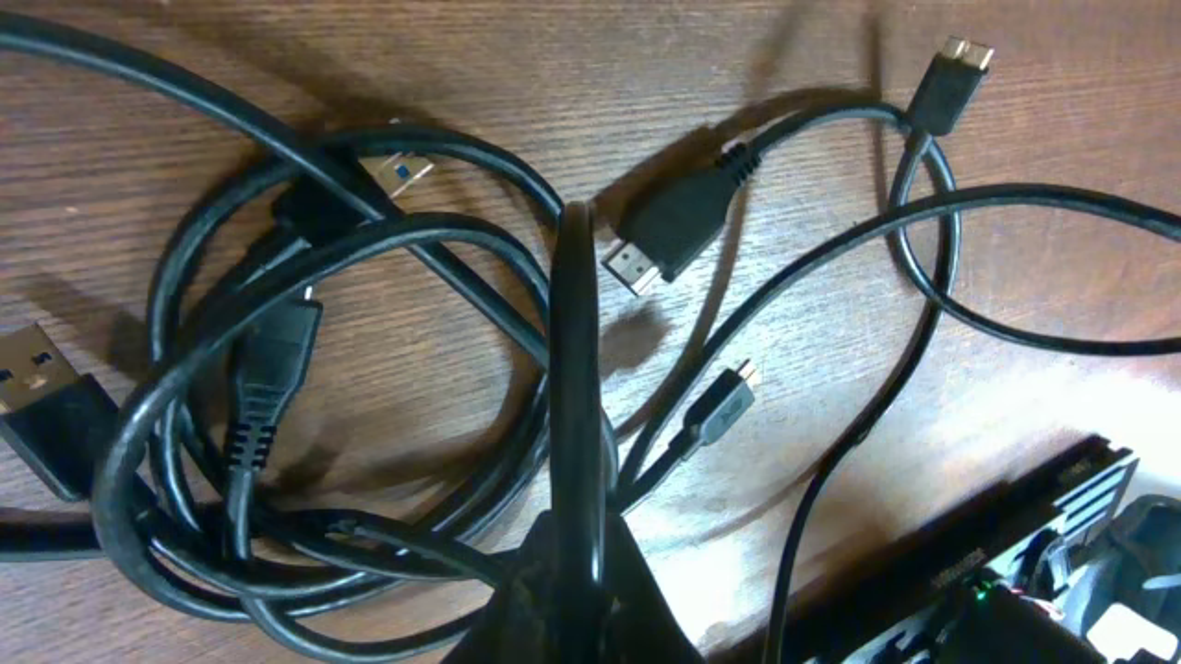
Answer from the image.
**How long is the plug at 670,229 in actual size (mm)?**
50

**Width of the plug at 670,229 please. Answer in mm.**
21

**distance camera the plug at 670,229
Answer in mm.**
163

